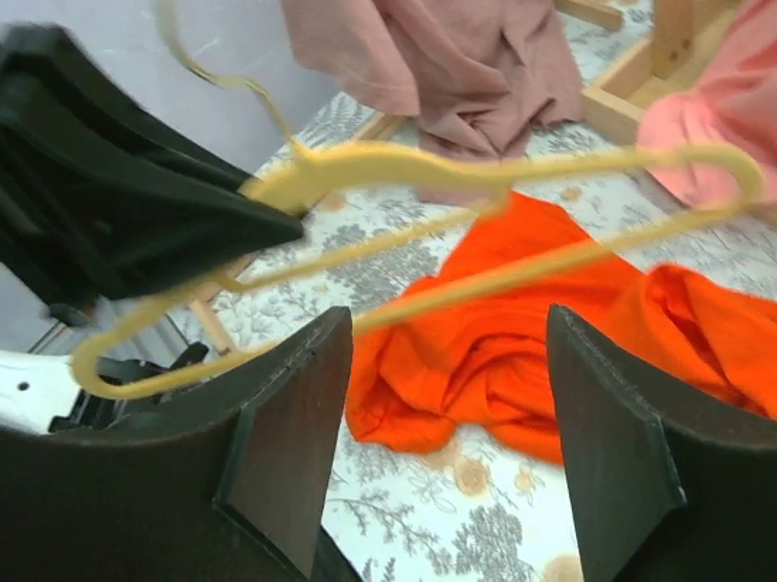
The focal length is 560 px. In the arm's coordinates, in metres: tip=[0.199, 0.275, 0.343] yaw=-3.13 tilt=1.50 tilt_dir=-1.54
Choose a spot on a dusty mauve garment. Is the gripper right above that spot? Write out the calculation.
Dusty mauve garment: pixel (416, 2)
Spot straight below the gripper: (606, 523)
Offset right in the picture: about -0.076 m
Offset up in the picture: about 0.390 m
Picture right, in the arm's axes = (cos(yaw), sin(yaw)) = (cos(-3.13), sin(-3.13)) = (-1.000, -0.012)
Picture up, in the arm's axes = (-sin(yaw), cos(yaw)) = (0.012, -1.000)
Move = offset right * picture right + offset up * picture up = -0.076 * (-1.000, -0.012) + 0.390 * (0.012, -1.000) = (0.081, -0.389) m
Goal = tip + move = (0.199, 0.275) + (0.081, -0.389) = (0.280, -0.114) m
Length of the move = sqrt(0.081^2 + (-0.389)^2) = 0.397 m
Lined up (within 0.02 m)? 0.397 >= 0.02, so no
